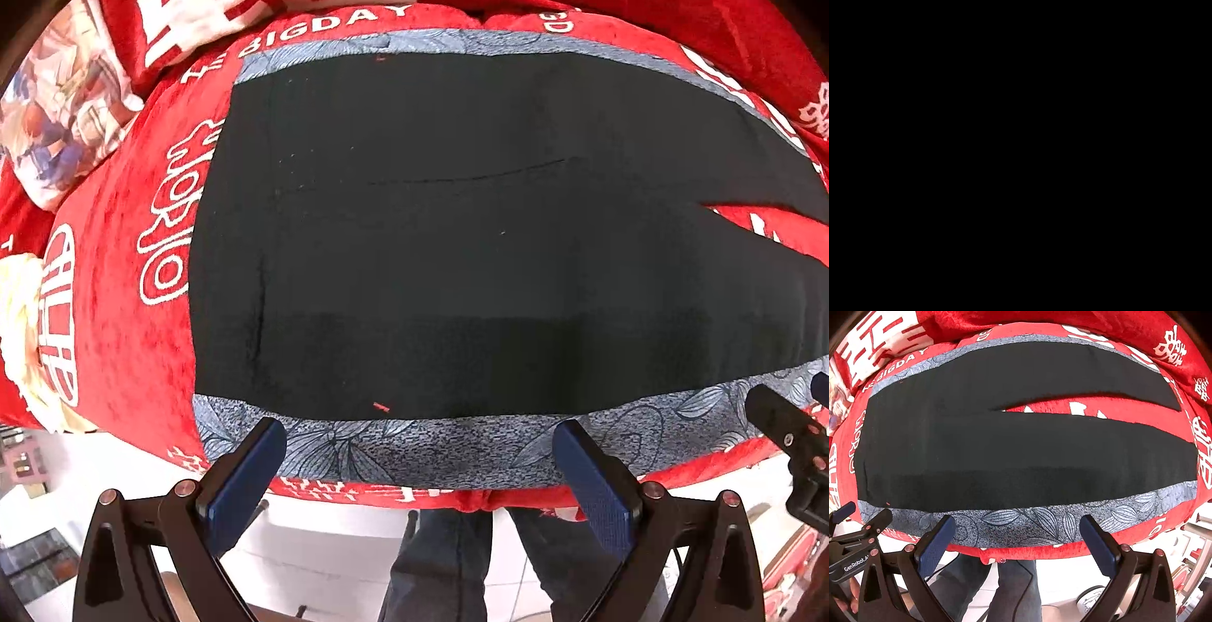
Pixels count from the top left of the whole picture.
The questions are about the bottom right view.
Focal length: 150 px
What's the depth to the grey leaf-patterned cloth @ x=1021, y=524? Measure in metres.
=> around 0.179 m
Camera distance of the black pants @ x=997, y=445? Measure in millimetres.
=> around 183 mm
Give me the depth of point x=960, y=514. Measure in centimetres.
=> around 18.2 cm
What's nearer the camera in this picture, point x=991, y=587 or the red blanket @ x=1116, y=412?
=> the red blanket @ x=1116, y=412
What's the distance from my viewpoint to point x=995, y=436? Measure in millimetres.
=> around 184 mm
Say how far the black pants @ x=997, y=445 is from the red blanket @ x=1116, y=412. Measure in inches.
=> around 7.8 in
